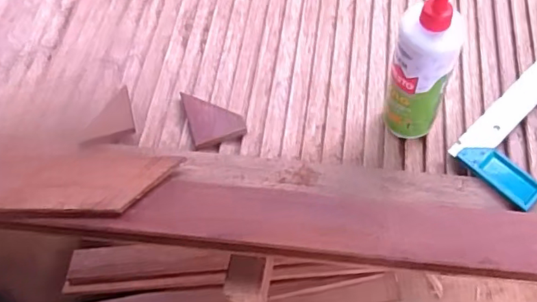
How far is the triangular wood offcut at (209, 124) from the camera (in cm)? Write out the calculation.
Opposite edges: (186, 121), (246, 122)
Actual size ≈ 7.7 cm
Size in the image = √((246 - 186)² + (122 - 121)²) = 60 px
Focal length ≈ 520 px
Distance = focal length · actual size / size in the image = 520 · 7.7 / 60 = 66.7 cm
